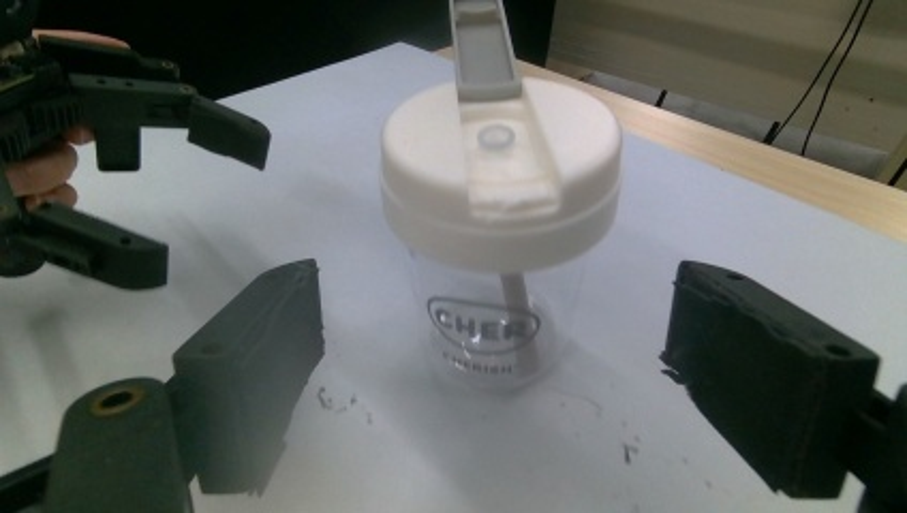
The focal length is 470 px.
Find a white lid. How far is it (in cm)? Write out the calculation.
Position in the image: (501, 176)
Edges: (383, 176), (619, 176)
Span in the image = 619 - 383 = 236 px
Actual span: about 7.2 cm
Distance = focal length * actual span / span in the image = 470 * 7.2 / 236 = 14.3 cm
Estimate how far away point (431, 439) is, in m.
0.19
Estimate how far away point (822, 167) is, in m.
0.37
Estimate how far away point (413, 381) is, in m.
0.21
